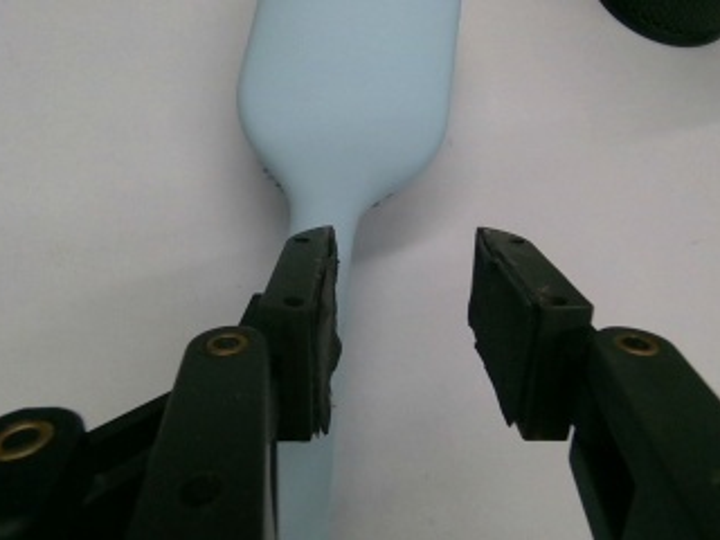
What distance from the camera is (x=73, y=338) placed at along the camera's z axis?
159 millimetres

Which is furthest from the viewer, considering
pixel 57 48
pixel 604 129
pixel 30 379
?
pixel 604 129

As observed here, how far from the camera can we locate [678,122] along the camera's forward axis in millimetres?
221

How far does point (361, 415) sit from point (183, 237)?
0.088 m

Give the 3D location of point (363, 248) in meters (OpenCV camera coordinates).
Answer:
(0.001, -0.008, 0.182)

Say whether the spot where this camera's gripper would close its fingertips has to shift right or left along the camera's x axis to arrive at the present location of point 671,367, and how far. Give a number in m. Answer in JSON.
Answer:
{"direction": "right", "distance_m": 0.031}

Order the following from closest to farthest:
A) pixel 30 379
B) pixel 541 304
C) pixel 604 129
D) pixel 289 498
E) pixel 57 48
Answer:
pixel 541 304 < pixel 289 498 < pixel 30 379 < pixel 57 48 < pixel 604 129

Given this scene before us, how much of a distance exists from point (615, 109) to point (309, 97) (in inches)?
5.83

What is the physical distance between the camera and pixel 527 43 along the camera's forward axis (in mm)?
225

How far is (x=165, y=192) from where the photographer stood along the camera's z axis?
179 millimetres

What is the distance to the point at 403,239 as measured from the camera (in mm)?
185

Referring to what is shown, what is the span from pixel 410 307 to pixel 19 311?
0.424 ft

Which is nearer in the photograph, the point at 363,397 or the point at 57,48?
the point at 363,397

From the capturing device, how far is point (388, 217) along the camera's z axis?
187 millimetres

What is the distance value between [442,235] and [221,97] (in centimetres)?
10.3

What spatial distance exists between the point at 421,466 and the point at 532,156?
13.2 centimetres

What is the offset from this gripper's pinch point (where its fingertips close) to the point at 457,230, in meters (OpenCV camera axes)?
(0.025, -0.017, 0.078)

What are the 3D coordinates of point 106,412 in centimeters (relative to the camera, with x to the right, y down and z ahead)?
(-7.9, 4.4, 15.3)

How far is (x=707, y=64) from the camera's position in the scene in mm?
236

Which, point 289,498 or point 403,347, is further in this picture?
point 403,347

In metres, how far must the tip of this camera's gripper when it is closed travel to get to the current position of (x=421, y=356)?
0.066

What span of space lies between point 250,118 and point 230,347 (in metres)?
0.104

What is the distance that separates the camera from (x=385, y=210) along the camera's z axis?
188mm

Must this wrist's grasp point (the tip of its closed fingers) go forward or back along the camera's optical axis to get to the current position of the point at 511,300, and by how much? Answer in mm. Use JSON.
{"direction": "back", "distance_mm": 25}

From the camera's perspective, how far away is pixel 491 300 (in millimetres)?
96

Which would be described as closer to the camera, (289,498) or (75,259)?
(289,498)

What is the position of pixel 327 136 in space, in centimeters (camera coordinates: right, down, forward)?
(-1.0, -4.3, 15.6)
